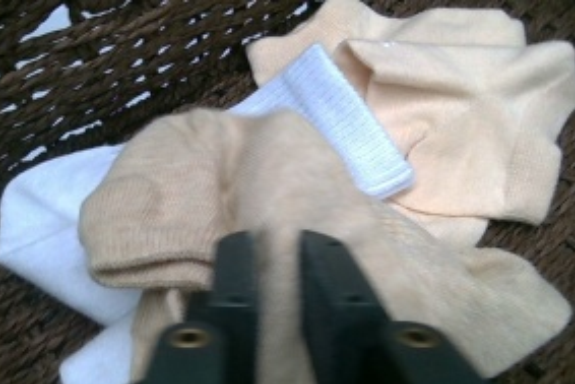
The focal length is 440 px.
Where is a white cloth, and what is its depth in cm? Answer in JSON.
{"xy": [39, 248], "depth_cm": 14.6}
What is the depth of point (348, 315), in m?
0.074
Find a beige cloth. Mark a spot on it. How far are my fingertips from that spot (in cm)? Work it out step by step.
Where the fingertips would meet: pixel (267, 273), depth ~ 11.4 cm
Beige cloth: pixel (472, 96), depth ~ 17.2 cm
Ahead = object depth - fingertip depth = 17.2 - 11.4 = 5.8 cm
Right of the fingertips ~ 8.5 cm
Down from the fingertips ~ -6.5 cm
Distance = sqrt(ahead**2 + right**2 + down**2) = sqrt(5.8**2 + 8.5**2 + (-6.5)**2) = 12.2 cm
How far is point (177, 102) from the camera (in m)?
0.203
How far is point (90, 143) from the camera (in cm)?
19.1
